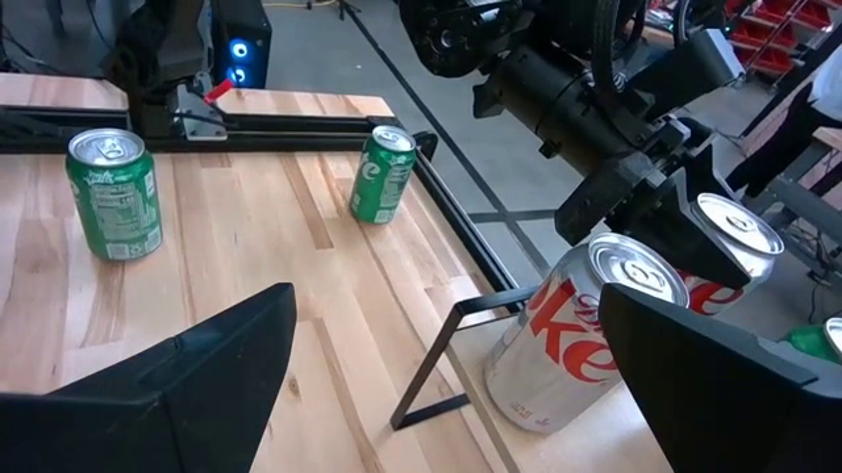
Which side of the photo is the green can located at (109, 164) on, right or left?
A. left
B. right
A
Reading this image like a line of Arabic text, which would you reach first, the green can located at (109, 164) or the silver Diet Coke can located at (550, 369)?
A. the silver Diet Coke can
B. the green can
A
